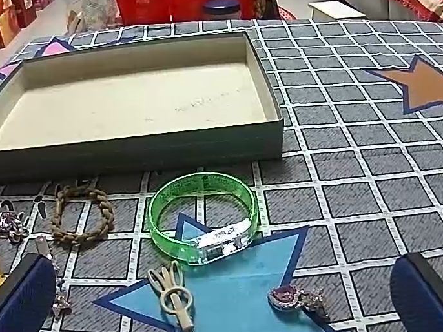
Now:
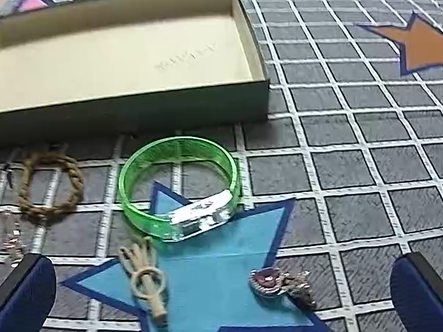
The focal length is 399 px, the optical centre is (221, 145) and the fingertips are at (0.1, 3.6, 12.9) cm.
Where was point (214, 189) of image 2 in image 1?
[235, 218]
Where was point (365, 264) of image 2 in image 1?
[374, 281]
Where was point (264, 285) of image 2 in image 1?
[282, 300]
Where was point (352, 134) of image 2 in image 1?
[360, 168]
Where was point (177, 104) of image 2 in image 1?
[197, 143]
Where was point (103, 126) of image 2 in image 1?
[129, 163]
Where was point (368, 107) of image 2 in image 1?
[374, 144]
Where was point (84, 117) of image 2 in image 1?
[111, 154]
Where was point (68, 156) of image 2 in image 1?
[98, 190]
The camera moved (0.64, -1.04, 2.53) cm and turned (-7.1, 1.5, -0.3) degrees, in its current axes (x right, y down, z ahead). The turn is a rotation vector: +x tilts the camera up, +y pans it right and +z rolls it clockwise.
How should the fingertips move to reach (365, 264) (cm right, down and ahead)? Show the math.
Same point in image 1: (374, 281)
Lens distortion: too large to triangulate
Depth by eye ≈ 19.8 cm
Right of the camera ≈ 7.8 cm
Down from the camera ≈ 6.4 cm
Offset = (right, down, depth) - fingertips = (7.8, 6.4, 19.8) - (0.1, 3.6, 12.9) = (7.7, 2.8, 6.9) cm
Between the fingers? no
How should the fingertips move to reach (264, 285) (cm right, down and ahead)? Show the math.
Same point in image 1: (282, 300)
Lens distortion: too large to triangulate
Depth by eye ≈ 18.8 cm
Right of the camera ≈ 2.1 cm
Down from the camera ≈ 6.9 cm
Offset = (right, down, depth) - fingertips = (2.1, 6.9, 18.8) - (0.1, 3.6, 12.9) = (2.0, 3.3, 5.9) cm
Between the fingers? no
